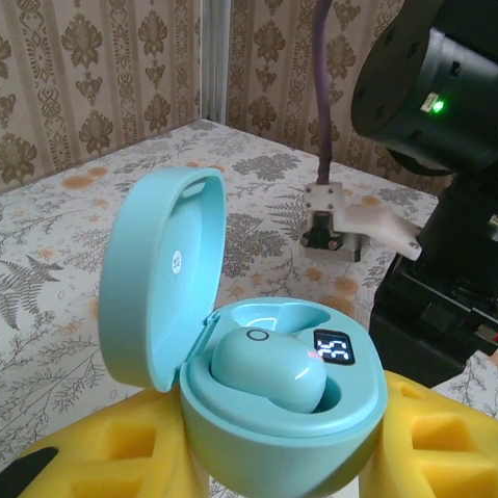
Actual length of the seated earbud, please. ~0.020m
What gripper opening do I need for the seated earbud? ~0.012m
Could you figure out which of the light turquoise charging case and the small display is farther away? The small display
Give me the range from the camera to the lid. ~0.059m
